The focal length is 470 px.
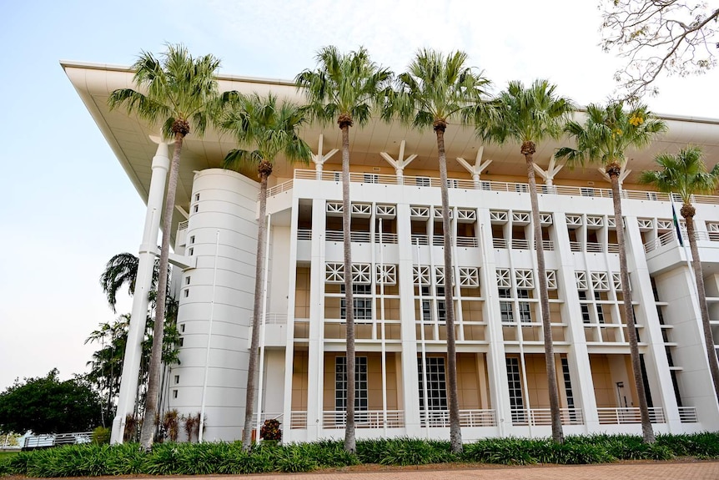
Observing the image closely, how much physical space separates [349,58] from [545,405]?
20.0 metres

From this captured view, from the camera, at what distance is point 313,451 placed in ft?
49.1

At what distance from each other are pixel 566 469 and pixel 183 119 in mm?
17808

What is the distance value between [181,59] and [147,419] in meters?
13.0

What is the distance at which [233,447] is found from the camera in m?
15.4

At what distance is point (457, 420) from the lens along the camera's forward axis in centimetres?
1614

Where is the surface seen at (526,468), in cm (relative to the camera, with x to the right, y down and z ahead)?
(503, 687, 1416)

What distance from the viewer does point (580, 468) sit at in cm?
1402

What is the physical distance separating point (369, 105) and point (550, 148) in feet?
34.6

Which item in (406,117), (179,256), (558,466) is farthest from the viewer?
(179,256)

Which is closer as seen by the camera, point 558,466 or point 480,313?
point 558,466

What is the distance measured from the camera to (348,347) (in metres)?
16.6

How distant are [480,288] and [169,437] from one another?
1578cm

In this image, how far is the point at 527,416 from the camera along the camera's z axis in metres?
21.6

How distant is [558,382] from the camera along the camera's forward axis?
974 inches

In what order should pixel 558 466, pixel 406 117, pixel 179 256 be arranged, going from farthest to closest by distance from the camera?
pixel 179 256 > pixel 406 117 > pixel 558 466

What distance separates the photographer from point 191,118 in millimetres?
20828

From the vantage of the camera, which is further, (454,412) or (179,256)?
(179,256)

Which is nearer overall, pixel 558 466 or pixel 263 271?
pixel 558 466

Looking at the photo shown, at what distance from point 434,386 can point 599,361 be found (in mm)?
9817

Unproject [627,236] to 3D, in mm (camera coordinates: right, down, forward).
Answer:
(14244, -177, 25016)

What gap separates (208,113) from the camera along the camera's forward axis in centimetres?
1866

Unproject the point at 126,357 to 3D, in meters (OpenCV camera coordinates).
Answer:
(-9.67, 4.88, 19.53)
